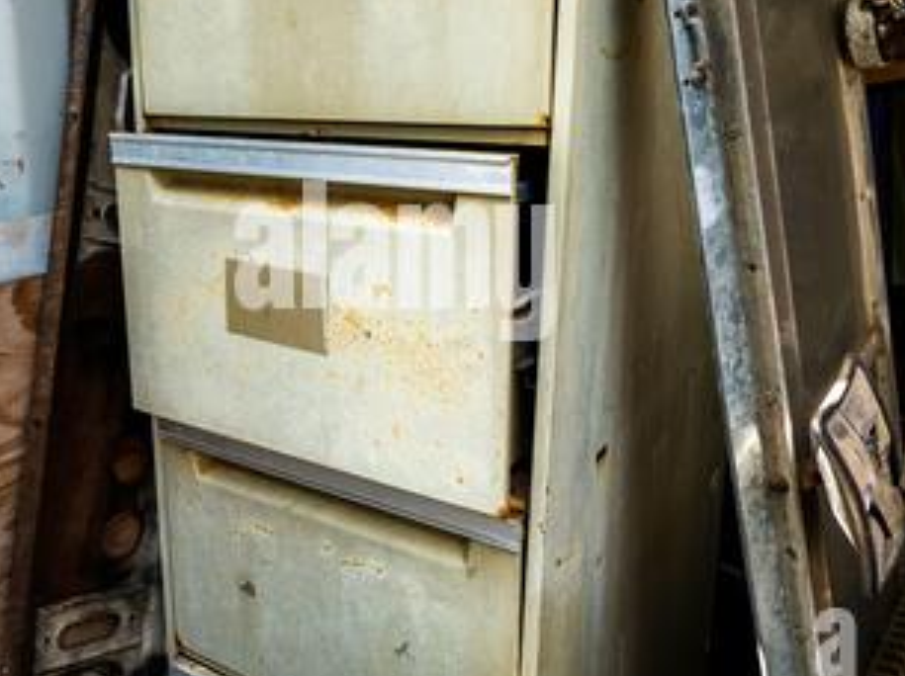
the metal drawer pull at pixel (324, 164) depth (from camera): 1.2 meters.
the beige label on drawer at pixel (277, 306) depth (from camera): 1.3 meters.
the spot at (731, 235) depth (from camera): 1.1 meters.
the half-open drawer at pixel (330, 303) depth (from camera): 1.3 meters.
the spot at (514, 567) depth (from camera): 1.2 meters.
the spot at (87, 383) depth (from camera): 1.5 meters.
